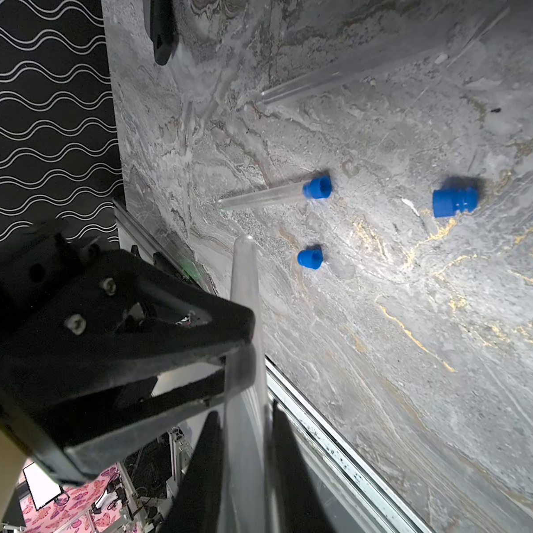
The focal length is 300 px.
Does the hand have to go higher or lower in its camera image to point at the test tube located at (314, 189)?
Up.
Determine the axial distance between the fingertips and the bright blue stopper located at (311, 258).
About 6.9 inches.
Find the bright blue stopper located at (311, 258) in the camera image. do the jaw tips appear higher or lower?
Lower.
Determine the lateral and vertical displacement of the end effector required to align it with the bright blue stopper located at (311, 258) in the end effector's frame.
Right by 1.9 inches, then down by 1.1 inches.
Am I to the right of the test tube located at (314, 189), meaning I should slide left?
No.
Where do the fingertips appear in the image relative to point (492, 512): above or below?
Above.
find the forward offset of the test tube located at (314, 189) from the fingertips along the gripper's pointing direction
About 6.8 inches.
